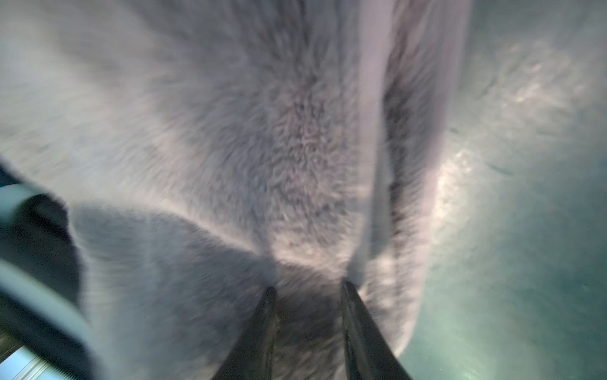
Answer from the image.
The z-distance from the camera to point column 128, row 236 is 0.112 m.
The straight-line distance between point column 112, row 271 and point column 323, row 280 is 0.113 m.
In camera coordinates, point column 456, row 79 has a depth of 0.064 m.
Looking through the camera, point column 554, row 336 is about 0.104 m away.
